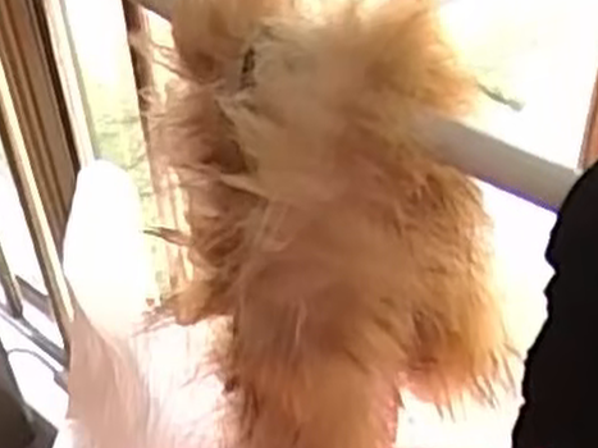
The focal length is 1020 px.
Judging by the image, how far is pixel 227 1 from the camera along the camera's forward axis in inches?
16.20

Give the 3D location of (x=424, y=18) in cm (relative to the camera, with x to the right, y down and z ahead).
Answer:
(4.5, -7.4, 37.0)

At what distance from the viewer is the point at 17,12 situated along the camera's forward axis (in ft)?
3.02

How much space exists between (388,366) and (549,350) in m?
0.10

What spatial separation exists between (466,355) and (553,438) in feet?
0.35

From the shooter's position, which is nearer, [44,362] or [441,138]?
[441,138]

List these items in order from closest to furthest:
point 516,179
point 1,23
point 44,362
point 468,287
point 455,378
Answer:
point 516,179, point 468,287, point 455,378, point 1,23, point 44,362

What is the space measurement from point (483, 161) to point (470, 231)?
0.08 metres

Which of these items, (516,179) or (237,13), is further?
(237,13)

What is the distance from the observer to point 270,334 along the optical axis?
43.5 cm

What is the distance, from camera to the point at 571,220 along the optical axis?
0.32m

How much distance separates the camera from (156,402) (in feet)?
2.58

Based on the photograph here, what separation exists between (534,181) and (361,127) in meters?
0.06

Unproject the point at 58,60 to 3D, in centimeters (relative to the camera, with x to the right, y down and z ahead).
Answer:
(-19.8, -13.4, 81.9)

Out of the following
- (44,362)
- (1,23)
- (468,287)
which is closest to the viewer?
(468,287)

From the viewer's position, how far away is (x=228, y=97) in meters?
0.37

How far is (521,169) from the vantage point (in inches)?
13.66

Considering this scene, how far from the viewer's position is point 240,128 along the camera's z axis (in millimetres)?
370

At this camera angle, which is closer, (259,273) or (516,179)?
(516,179)

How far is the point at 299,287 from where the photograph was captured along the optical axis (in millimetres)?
417

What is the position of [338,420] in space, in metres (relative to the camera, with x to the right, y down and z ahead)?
(0.017, 0.088, 0.466)

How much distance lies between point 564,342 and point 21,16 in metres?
0.71

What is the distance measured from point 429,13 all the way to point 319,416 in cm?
19.0
